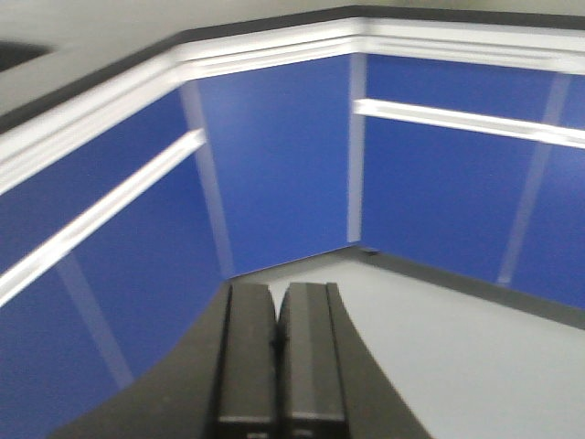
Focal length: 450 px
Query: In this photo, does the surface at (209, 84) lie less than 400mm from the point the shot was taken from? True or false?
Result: False
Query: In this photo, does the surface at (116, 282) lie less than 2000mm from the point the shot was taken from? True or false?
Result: True
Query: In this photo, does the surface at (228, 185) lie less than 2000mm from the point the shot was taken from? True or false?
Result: True
